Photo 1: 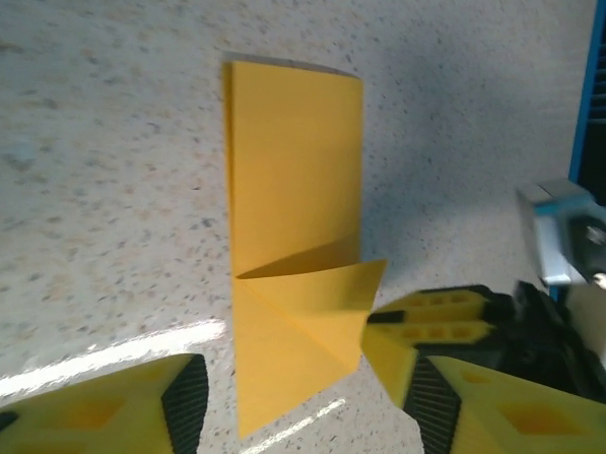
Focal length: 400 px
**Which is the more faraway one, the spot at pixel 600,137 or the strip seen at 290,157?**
the spot at pixel 600,137

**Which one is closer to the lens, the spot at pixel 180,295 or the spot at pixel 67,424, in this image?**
the spot at pixel 67,424

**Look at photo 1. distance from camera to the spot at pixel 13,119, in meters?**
0.124 metres

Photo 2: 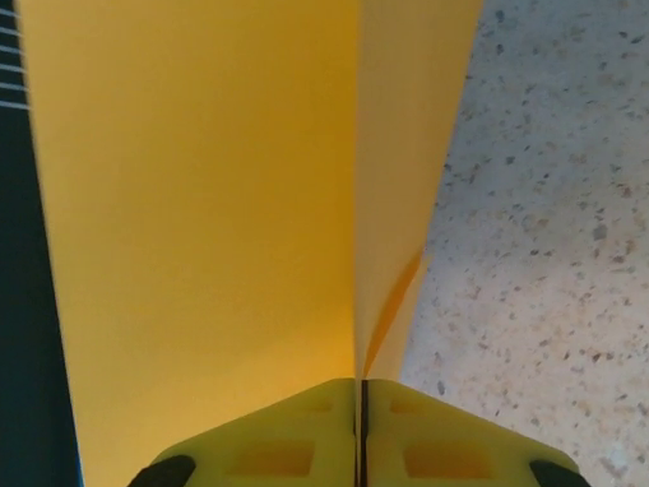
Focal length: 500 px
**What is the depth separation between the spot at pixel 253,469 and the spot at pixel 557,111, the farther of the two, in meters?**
0.086 metres

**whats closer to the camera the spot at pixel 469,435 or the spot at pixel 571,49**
the spot at pixel 469,435

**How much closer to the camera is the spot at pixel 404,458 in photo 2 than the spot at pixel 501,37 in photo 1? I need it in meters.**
0.282 metres

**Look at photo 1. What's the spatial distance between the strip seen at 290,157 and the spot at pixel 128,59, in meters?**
0.087 metres

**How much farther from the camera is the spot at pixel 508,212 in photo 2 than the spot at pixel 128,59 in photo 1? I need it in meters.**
0.028 metres

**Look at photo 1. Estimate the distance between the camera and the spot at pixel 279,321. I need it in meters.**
0.217 metres

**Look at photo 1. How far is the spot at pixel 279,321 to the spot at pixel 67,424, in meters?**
0.154 metres

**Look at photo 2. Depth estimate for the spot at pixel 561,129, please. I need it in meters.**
0.157 metres

